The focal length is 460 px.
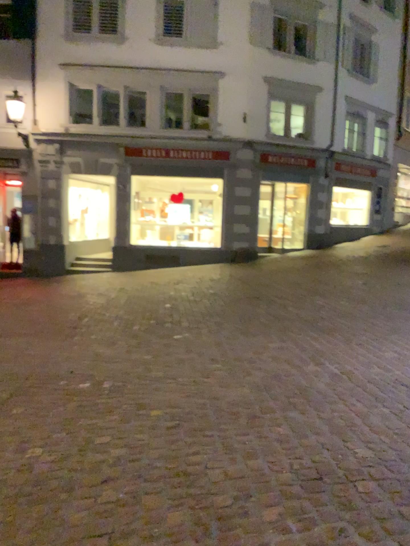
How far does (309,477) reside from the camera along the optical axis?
2131 millimetres

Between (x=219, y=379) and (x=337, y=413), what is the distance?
3.46ft

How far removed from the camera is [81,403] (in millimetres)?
3330

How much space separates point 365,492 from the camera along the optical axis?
1.99 meters

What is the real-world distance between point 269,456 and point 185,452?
45 centimetres

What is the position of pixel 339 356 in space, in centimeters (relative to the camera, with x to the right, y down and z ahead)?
(116, 76, 390)

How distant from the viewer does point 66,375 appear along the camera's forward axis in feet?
13.1

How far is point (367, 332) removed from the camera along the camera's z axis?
14.8 ft

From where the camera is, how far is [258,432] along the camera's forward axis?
2627 mm

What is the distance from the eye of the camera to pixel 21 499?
2.18 metres

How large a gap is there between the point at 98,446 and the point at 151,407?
571 mm

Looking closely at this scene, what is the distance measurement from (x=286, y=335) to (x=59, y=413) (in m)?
2.43

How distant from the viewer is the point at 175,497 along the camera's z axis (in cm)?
208

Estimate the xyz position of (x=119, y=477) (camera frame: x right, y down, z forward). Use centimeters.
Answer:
(-42, 105, 228)

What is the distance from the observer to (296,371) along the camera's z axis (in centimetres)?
363

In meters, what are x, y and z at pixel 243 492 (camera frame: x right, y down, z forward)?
(0.18, 1.02, 2.06)
